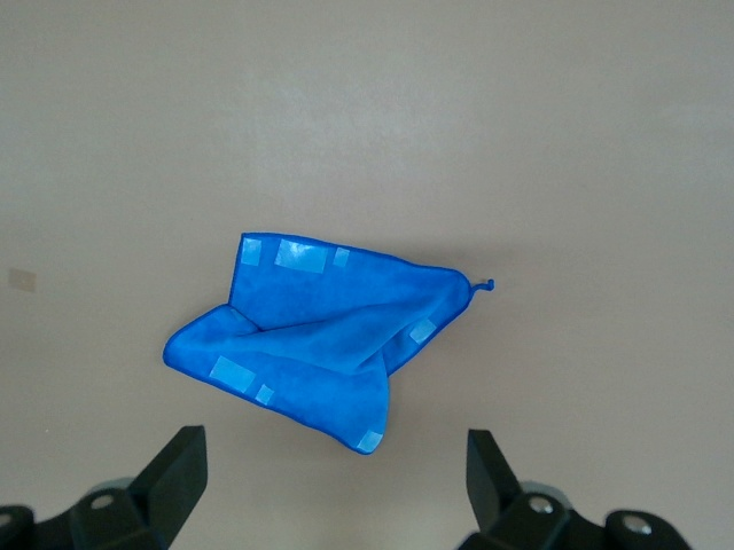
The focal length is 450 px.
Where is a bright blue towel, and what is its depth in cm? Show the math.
Location: (322, 317)
Edge pixels: (285, 413), (360, 249)
Span in pixels = √((360 - 285)² + (413 - 249)²) = 180 px
True span ≈ 22.4 cm
Distance = focal length × true span / span in pixels = 450 × 22.4 / 180 = 56.0 cm
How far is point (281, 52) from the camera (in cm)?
46.6
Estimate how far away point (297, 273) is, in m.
0.51
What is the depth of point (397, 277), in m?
0.51
